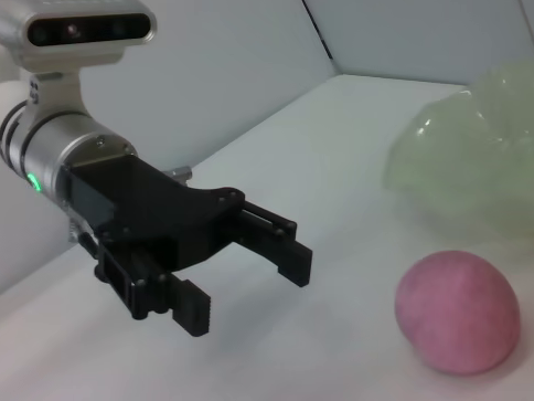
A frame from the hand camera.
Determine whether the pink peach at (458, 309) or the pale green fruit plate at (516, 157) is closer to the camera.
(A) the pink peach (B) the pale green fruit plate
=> A
